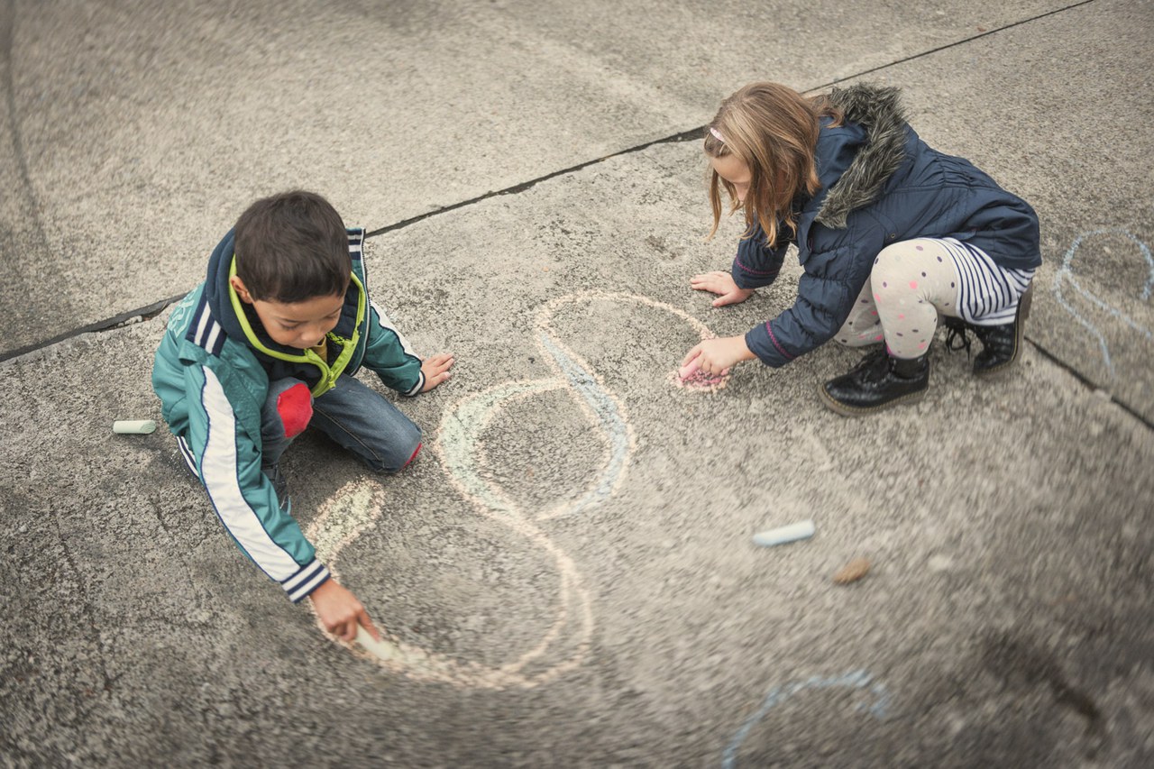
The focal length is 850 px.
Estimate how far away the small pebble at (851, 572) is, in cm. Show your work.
Edges: (834, 582), (869, 562)
True size ~ 10.2 cm
Apparent size = sqrt((869 - 834)**2 + (582 - 562)**2) = 40 px
Depth = focal length * true size / apparent size = 850 * 10.2 / 40 = 216.8 cm
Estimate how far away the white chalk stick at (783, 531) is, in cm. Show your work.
Edges: (753, 542), (815, 526)
True size ~ 17.0 cm
Apparent size = sqrt((815 - 753)**2 + (542 - 526)**2) = 64 px
Depth = focal length * true size / apparent size = 850 * 17.0 / 64 = 225.8 cm
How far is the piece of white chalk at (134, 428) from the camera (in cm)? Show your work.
Edges: (112, 428), (156, 427)
True size ~ 13.4 cm
Apparent size = sqrt((156 - 112)**2 + (428 - 427)**2) = 44 px
Depth = focal length * true size / apparent size = 850 * 13.4 / 44 = 258.9 cm
